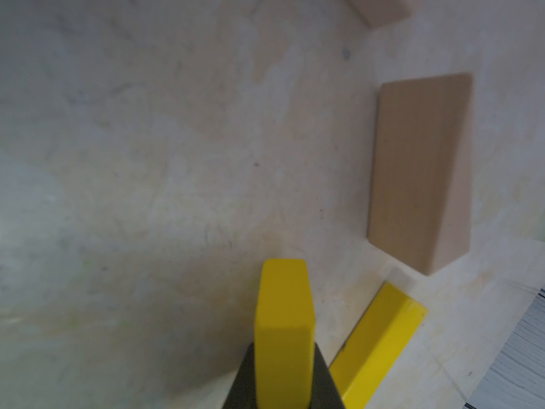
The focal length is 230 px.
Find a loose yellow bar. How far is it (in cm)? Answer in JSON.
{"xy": [378, 338], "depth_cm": 11.5}
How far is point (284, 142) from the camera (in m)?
0.068
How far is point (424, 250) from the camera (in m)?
0.079
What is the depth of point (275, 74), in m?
0.061
